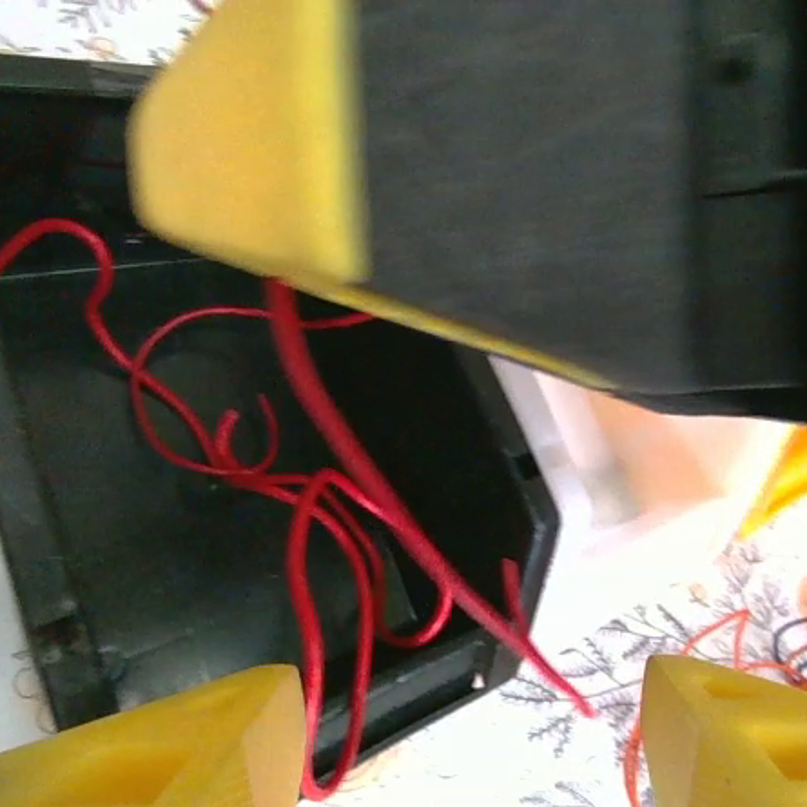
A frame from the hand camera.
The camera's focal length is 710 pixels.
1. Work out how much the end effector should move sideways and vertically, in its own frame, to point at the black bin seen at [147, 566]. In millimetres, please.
left 90, then down 49
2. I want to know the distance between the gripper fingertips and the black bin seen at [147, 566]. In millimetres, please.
140
